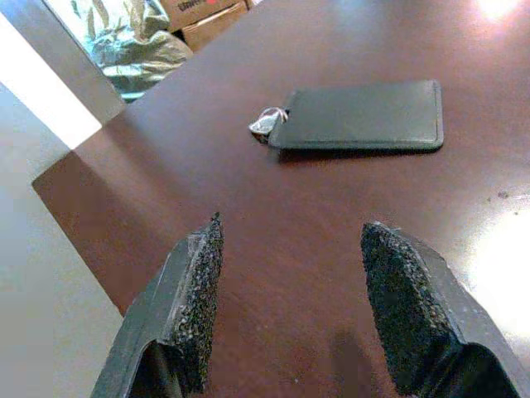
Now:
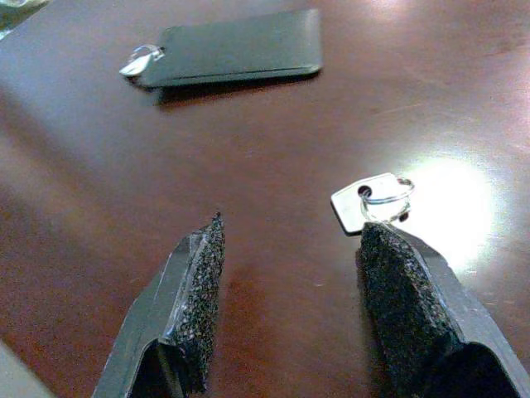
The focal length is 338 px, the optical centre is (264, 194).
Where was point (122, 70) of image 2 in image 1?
[251, 127]
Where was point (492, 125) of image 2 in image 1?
out of view
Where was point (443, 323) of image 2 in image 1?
on the gripper
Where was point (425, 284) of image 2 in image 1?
on the gripper
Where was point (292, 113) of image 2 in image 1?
[412, 187]
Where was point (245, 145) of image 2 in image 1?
[364, 215]
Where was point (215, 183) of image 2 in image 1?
[335, 250]
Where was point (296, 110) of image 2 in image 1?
[416, 185]
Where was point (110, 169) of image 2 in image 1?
[238, 221]
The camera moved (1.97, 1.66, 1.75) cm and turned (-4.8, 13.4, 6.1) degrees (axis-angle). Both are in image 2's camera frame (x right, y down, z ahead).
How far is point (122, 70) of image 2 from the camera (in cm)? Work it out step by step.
Match in image 1: (251, 127)
Lens distortion: small
Corrected for the turn = (251, 127) rotated by (4.8, -13.4, -6.1) degrees = (159, 100)
Parallax in x = 159 - 122 = 37 px
Pixels from centre = 159 - 264 = -105 px
Depth = (focal length * move right - pixels from centre * move ahead) / parallax = (338 * 1.97 - (-105) * 1.75) / 37 = (665.86 - (-183.75)) / 37 = 849.61 / 37 = 23.0 cm
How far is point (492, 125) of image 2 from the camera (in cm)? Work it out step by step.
Match in image 1: out of view, so can't triangulate
Estimated depth: about 14.0 cm
